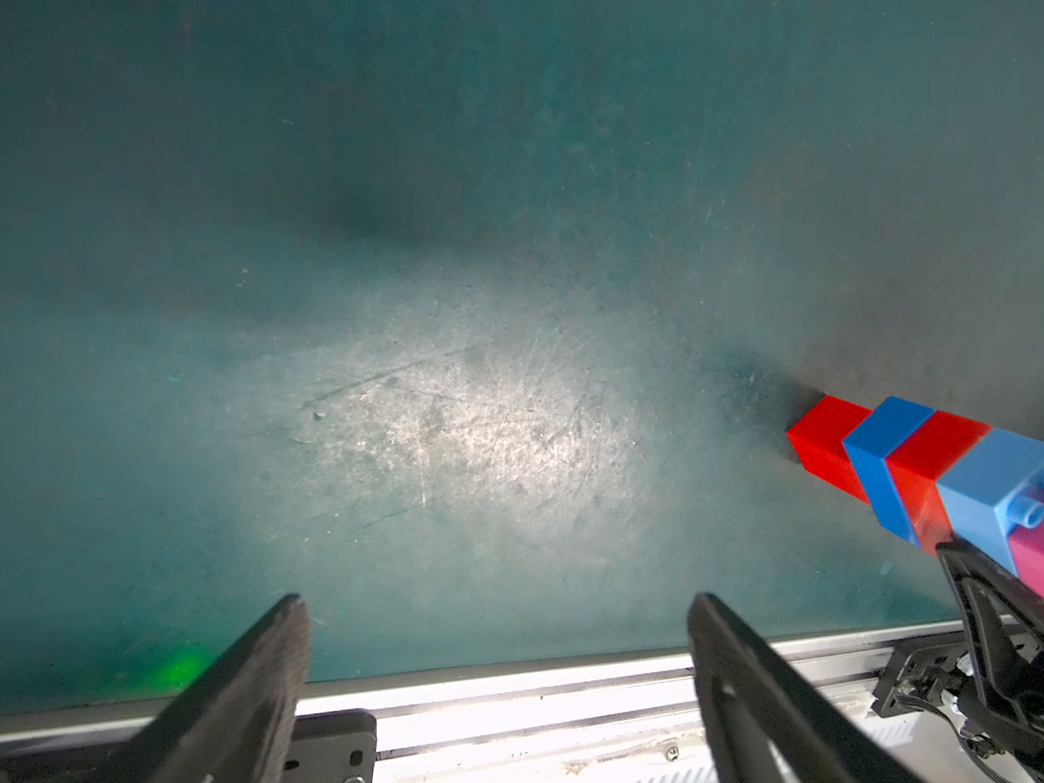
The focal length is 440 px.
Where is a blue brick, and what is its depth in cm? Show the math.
Position in the image: (892, 422)
Edges: (878, 518), (892, 397)
Apparent span = √((892 − 878)² + (518 − 397)²) = 122 px
Actual span ≈ 5.5 cm
Distance = focal length × actual span / apparent span = 440 × 5.5 / 122 = 19.8 cm
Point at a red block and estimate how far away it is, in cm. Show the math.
Position in the image: (819, 433)
Edges: (826, 481), (829, 396)
Apparent span = √((829 − 826)² + (481 − 396)²) = 85 px
Actual span ≈ 4.3 cm
Distance = focal length × actual span / apparent span = 440 × 4.3 / 85 = 22.3 cm
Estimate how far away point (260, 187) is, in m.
0.145
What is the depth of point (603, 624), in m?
0.250
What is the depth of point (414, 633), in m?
0.216
